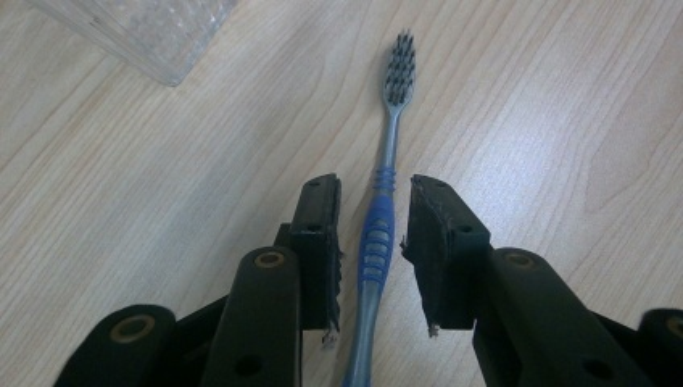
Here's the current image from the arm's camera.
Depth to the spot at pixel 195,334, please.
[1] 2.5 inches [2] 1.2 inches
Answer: 1
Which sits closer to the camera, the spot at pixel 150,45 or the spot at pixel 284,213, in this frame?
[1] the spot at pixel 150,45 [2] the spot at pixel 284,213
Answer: 1
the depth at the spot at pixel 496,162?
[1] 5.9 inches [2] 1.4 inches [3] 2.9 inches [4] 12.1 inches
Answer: 1
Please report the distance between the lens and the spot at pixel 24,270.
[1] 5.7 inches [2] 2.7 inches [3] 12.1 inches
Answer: 1
